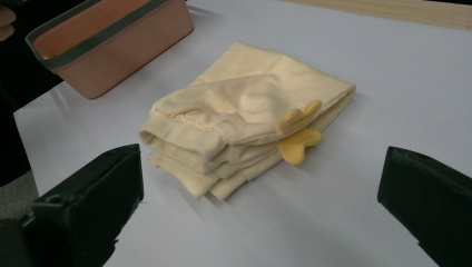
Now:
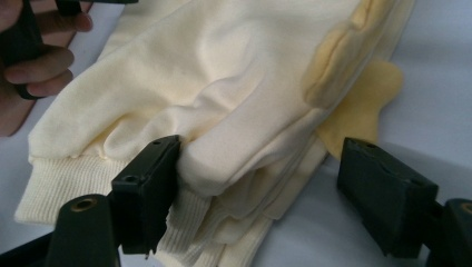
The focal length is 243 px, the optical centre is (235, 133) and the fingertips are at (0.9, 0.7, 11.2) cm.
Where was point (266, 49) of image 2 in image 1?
[270, 109]
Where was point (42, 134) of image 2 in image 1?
[164, 102]
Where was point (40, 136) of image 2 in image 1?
[163, 103]
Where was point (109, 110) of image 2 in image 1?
[192, 105]
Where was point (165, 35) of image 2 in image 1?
[228, 86]
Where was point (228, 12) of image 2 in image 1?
[259, 88]
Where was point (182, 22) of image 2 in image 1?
[237, 84]
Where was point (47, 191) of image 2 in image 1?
[154, 125]
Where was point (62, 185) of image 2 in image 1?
[162, 125]
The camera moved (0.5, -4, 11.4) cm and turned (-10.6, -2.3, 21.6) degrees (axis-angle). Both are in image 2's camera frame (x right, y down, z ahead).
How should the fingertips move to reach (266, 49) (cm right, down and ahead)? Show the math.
Same point in image 1: (270, 109)
Lens distortion: small
With the camera's turn undone = (270, 109) rotated by (10.6, 2.3, -21.6) degrees = (261, 49)
Parallax in x = 261 - 266 = -5 px, too small to triangulate
Depth ≈ 8.0 cm
Right of the camera = (x - centre x) * depth / focal length = (266 - 235) * 8.0 / 243 = 1.0 cm
Down from the camera = (y - centre y) * depth / focal length = (49 - 133) * 8.0 / 243 = -2.8 cm
From the fingertips = (right, down, depth) - fingertips = (1.0, -2.8, 8.0) - (0.9, 0.7, 11.2) = (0.1, -3.5, -3.2) cm
If I closed now, would that point be between the fingertips? no
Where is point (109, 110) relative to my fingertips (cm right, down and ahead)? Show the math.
Same point in image 1: (192, 105)
Lens distortion: small
With the camera's turn undone = (192, 105) rotated by (10.6, 2.3, -21.6) degrees = (185, 76)
Parallax in x = 185 - 109 = 76 px
Pixels from centre = 185 - 235 = -50 px
Depth = (focal length * move right - pixels from centre * move ahead) / parallax = (243 * 0.5 - (-50) * 11.4) / 76 = (121.5 - (-570)) / 76 = 691.5 / 76 = 9.1 cm
Right of the camera = (x - centre x) * depth / focal length = (109 - 235) * 9.1 / 243 = -4.7 cm
Down from the camera = (y - centre y) * depth / focal length = (110 - 133) * 9.1 / 243 = -0.9 cm
From the fingertips = (right, down, depth) - fingertips = (-4.7, -0.9, 9.1) - (0.9, 0.7, 11.2) = (-5.6, -1.6, -2.1) cm
If I closed now, would that point be between the fingertips? no
